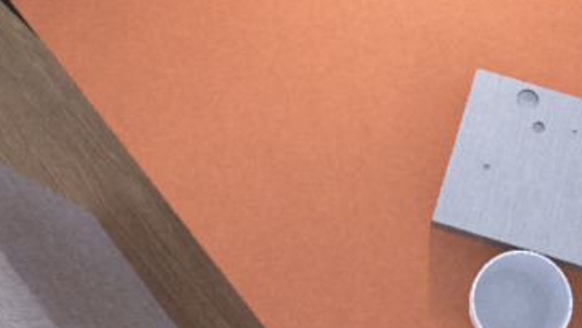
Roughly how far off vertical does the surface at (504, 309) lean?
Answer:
approx. 90°
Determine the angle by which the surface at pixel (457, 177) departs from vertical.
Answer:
approx. 90°
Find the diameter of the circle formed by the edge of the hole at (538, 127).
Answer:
approx. 0.013 m
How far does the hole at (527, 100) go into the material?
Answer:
approx. 0.007 m
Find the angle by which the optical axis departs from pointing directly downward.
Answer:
approx. 13°
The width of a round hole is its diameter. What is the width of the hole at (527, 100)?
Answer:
approx. 0.024 m
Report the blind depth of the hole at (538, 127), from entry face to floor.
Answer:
approx. 0.007 m
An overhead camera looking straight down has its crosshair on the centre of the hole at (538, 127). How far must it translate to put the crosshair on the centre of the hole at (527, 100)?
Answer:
approx. 0.032 m
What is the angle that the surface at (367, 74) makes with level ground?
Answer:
approx. 0°
